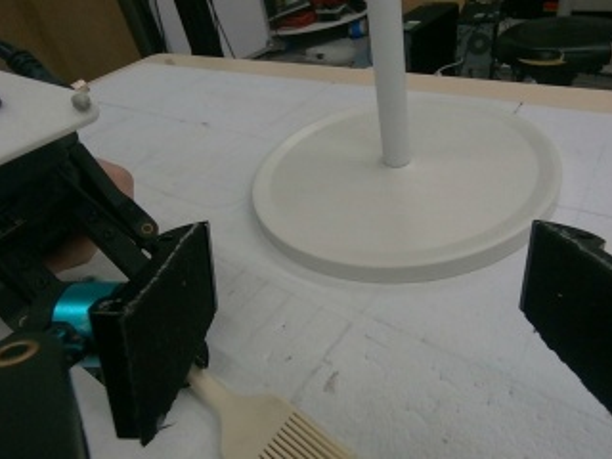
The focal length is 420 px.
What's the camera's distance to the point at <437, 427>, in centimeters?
15.8 cm
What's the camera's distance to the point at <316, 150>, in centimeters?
32.4 cm
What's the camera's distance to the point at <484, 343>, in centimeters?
18.1 cm
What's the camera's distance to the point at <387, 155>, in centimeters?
28.1 cm
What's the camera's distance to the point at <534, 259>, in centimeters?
9.4 cm
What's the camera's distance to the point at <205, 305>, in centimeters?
9.5 cm
